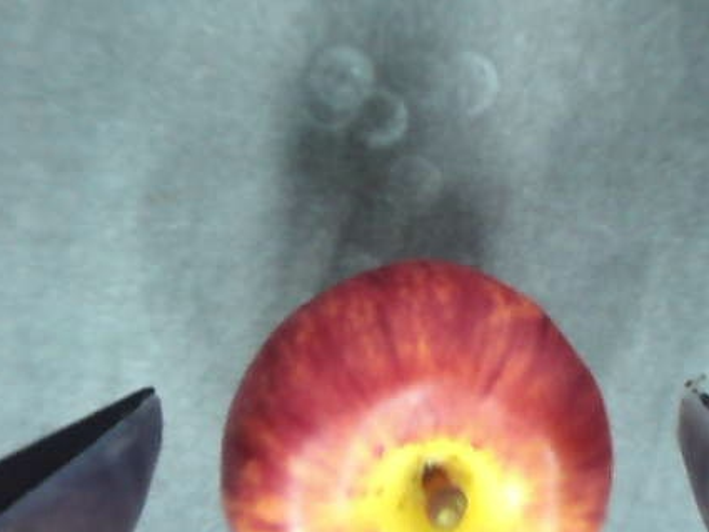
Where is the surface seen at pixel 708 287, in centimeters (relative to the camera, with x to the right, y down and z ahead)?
(8.8, 0.5, 18.0)

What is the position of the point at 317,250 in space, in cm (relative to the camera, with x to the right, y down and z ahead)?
(-0.9, -0.4, 19.0)

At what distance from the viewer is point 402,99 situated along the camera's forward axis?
187 mm

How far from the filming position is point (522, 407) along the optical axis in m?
0.123

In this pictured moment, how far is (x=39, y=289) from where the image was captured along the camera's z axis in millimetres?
197

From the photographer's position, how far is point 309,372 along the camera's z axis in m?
0.127

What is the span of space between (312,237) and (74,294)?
61 millimetres

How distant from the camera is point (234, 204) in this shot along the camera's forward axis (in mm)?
191

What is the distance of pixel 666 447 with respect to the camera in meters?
0.182

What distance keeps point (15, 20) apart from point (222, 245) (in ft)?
0.247

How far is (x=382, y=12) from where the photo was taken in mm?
187

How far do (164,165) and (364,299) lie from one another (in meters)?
0.084

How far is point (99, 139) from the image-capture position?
0.195 meters

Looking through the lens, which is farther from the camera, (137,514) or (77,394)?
(77,394)

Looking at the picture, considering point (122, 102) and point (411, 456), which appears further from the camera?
point (122, 102)

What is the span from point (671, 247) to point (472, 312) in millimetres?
80

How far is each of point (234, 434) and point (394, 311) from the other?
0.036 m

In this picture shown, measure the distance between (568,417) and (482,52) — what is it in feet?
0.325

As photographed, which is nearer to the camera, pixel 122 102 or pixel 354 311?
pixel 354 311

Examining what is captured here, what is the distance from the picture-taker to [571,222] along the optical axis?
0.183 metres

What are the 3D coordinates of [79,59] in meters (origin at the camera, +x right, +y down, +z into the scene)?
(-0.068, -0.051, 0.195)
